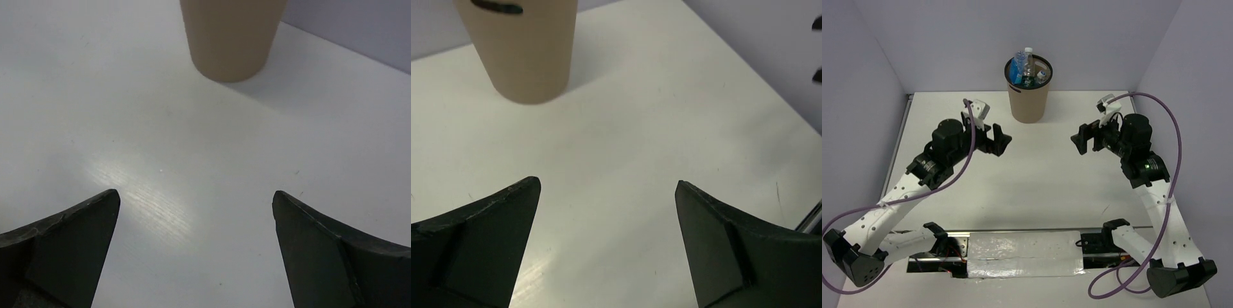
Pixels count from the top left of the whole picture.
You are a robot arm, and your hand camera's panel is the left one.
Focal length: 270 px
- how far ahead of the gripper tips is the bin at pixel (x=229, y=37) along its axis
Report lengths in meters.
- 0.325 meters more.
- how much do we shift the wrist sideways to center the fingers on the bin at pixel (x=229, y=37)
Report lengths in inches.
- My estimate is 1.6 inches right.
